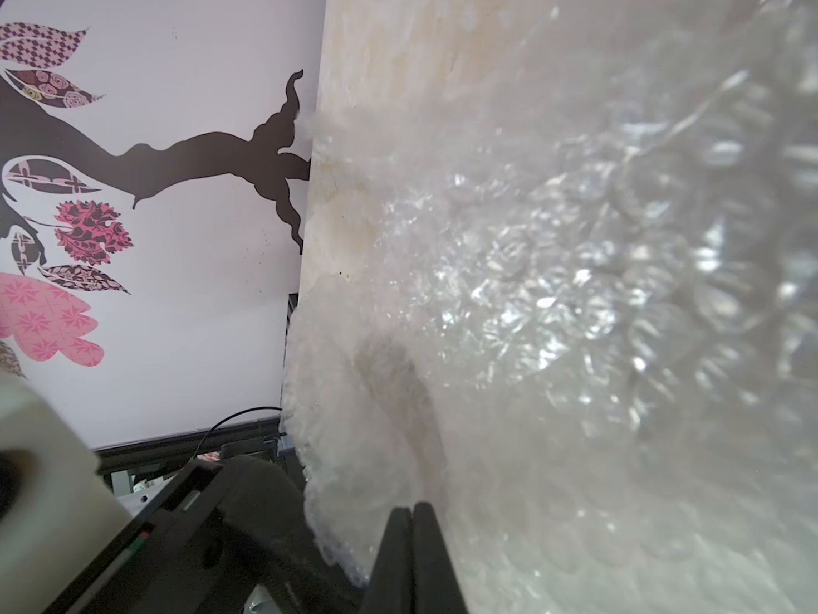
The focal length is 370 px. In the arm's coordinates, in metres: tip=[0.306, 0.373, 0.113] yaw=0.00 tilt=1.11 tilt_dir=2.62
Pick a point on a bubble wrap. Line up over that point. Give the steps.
Bubble wrap: pixel (669, 423)
Spot straight below the gripper: (636, 459)
Error right in the picture ≈ 0.012 m
Error up in the picture ≈ 0.016 m
Picture right, in the arm's axes = (cos(yaw), sin(yaw)) = (cos(0.00), sin(0.00)) = (1.000, 0.000)
Picture up, in the arm's axes = (-sin(yaw), cos(yaw)) = (0.000, 1.000)
Move = error right × picture right + error up × picture up = 0.012 × (1.000, 0.000) + 0.016 × (0.000, 1.000) = (0.012, 0.016) m
Goal = tip + move = (0.306, 0.373) + (0.012, 0.016) = (0.318, 0.389) m
Distance to move = √(0.012² + 0.016²) = 0.02000 m
Already lined up (within 0.02 m)? 0.02000 ≥ 0.02, so no
